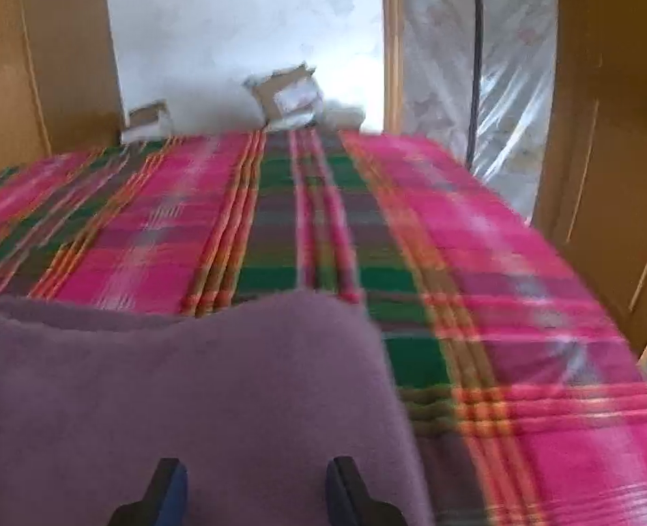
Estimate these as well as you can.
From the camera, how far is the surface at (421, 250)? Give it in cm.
31.3 centimetres

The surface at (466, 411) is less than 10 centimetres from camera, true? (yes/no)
no

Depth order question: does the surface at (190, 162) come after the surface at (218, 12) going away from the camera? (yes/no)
no

